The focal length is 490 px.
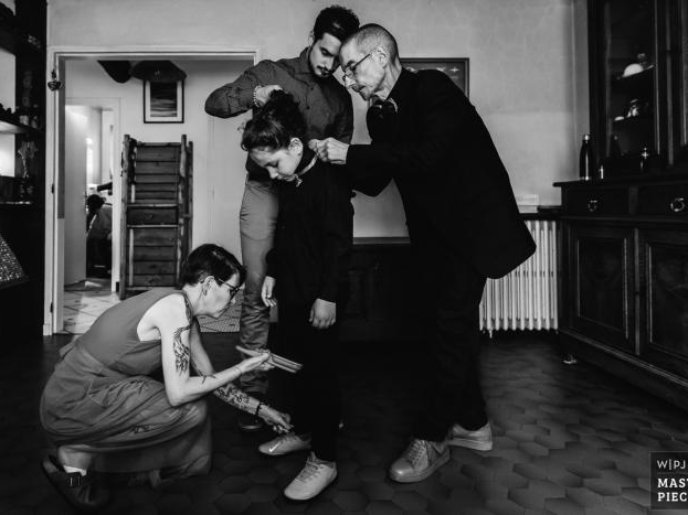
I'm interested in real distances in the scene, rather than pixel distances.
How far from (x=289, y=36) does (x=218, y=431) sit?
279 centimetres

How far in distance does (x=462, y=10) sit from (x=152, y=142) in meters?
3.91

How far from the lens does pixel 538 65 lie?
145 inches

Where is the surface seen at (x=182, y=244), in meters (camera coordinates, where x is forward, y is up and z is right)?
(5.71, 0.15, -1.88)

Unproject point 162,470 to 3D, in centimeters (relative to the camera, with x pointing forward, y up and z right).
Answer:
(160, -70, -59)

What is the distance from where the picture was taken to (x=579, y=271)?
9.26 feet

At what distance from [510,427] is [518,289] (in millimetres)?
1679

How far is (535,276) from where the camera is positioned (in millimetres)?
3546

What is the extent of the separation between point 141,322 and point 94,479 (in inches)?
19.1

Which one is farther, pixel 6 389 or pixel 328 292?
pixel 6 389

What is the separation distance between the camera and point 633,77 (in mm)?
2711

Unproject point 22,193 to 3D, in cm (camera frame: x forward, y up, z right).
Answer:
(348, 45, -228)

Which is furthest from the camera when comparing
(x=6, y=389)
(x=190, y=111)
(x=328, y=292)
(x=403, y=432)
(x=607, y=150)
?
(x=190, y=111)

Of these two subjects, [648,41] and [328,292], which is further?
[648,41]

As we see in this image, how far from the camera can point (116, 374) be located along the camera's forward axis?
4.93 feet

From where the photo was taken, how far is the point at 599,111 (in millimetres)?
2936

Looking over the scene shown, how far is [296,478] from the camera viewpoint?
152cm

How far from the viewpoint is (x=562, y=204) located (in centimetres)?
297

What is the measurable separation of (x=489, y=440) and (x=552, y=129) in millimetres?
2691

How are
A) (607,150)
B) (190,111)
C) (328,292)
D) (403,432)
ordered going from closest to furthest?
(328,292), (403,432), (607,150), (190,111)

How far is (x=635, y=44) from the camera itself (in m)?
2.70

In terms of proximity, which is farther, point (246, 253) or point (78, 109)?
point (78, 109)

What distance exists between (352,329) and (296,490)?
1831mm
